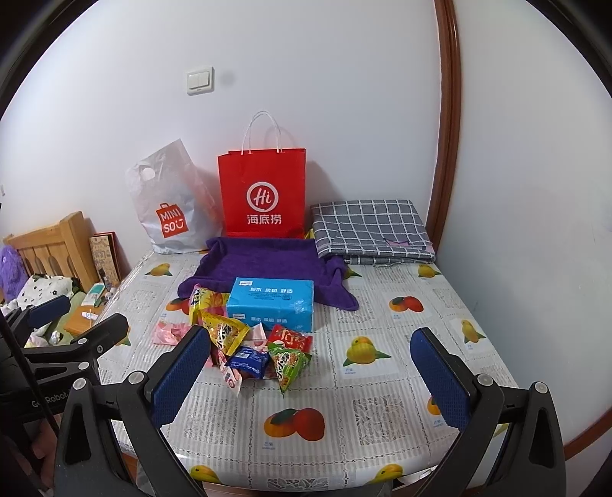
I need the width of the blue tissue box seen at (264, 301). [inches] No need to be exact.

Approx. 4 inches.

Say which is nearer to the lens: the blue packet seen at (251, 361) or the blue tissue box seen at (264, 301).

The blue packet.

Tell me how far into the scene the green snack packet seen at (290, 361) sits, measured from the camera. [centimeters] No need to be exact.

Approx. 30 centimeters.

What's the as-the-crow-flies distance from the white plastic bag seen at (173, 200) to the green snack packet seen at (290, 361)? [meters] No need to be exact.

Approx. 0.51 meters.

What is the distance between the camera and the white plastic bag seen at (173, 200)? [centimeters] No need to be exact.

Approx. 53 centimeters.

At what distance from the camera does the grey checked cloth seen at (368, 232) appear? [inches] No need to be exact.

Approx. 26 inches.

